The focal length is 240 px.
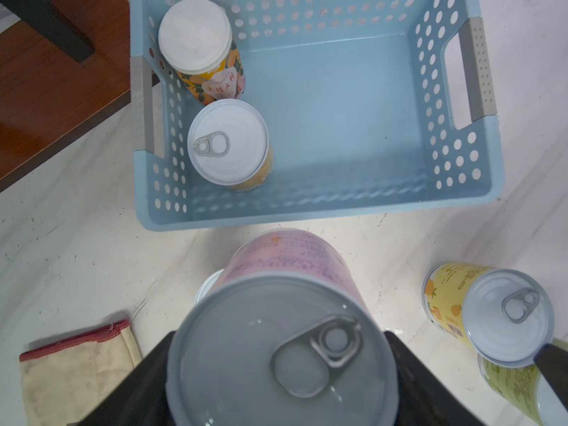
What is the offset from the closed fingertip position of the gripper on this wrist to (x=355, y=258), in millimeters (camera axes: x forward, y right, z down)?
(174, 80, -2)

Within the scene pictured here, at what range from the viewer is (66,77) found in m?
0.28

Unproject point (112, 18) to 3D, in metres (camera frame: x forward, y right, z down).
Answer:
(0.283, -0.206, -0.218)

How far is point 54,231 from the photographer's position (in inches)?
11.17

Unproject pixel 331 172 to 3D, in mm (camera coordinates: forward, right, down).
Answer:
(276, 55, -44)

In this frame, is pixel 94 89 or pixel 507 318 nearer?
pixel 507 318

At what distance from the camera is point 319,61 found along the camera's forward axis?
0.28m

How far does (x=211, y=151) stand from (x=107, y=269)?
0.619ft

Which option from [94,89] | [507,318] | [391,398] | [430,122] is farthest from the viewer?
[94,89]

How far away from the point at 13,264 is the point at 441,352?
1.637ft

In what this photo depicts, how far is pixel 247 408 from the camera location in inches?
2.62

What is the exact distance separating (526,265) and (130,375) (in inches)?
14.50

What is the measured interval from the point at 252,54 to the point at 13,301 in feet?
1.29

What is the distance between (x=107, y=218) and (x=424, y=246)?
368 millimetres

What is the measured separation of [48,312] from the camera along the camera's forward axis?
27.7cm

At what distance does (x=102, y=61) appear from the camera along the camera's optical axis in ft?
0.92

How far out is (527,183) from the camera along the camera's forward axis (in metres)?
0.27

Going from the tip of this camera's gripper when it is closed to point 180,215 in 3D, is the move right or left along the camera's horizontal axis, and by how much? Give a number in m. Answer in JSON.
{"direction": "left", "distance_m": 0.106}

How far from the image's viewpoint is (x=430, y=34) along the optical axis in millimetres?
245

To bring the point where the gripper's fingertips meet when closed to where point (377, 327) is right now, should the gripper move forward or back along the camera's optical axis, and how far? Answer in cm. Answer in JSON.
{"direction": "back", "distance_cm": 2.3}

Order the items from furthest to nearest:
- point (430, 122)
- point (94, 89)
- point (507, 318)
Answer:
point (94, 89)
point (430, 122)
point (507, 318)

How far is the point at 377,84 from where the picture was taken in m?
0.28

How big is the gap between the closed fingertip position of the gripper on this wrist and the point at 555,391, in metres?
0.17

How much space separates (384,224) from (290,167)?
124 mm

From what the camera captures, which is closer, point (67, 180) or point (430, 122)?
point (430, 122)

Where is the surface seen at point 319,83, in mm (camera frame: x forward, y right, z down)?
(284, 43, -144)

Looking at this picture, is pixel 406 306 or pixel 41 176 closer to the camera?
pixel 406 306
